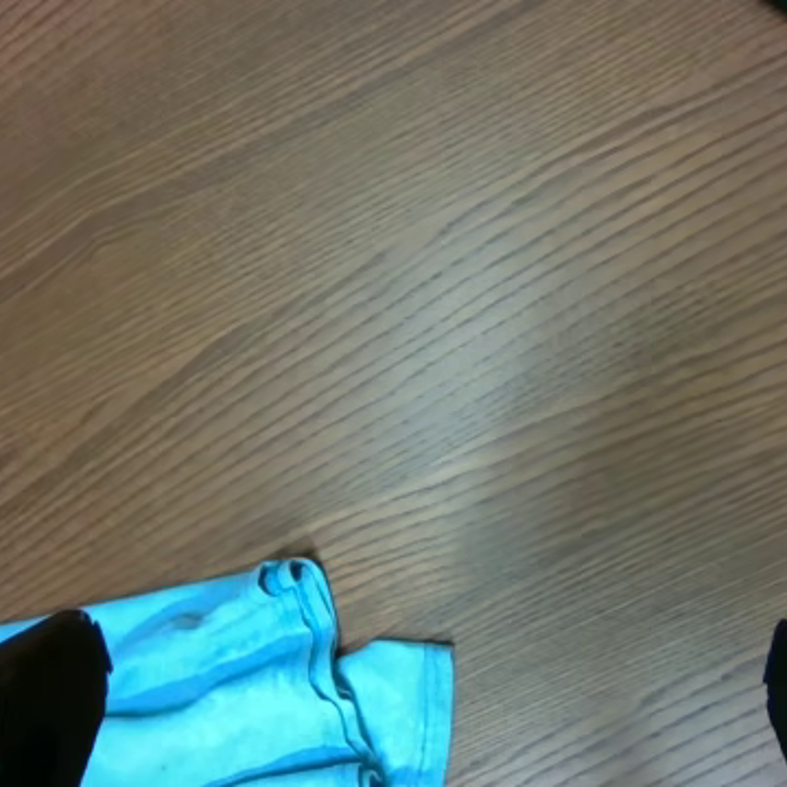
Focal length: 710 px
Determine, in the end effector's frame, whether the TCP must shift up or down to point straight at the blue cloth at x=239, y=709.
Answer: Down
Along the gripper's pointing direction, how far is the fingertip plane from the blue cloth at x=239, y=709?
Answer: 9 inches
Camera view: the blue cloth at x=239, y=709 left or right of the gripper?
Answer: Left
